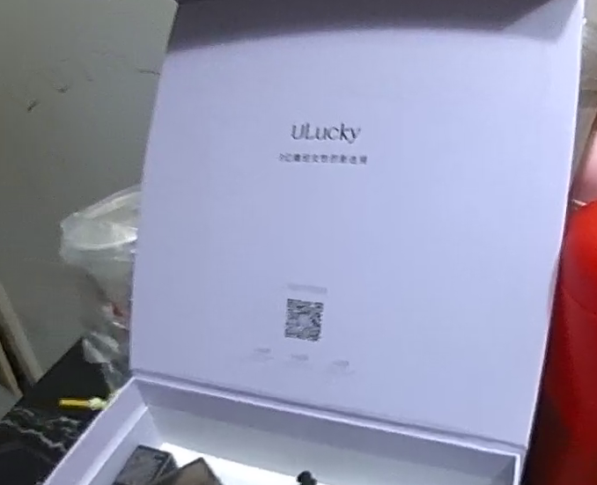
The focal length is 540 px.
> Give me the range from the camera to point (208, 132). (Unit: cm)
28.6cm
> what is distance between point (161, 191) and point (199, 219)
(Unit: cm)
3.2cm
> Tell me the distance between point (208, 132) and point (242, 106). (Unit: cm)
2.3cm
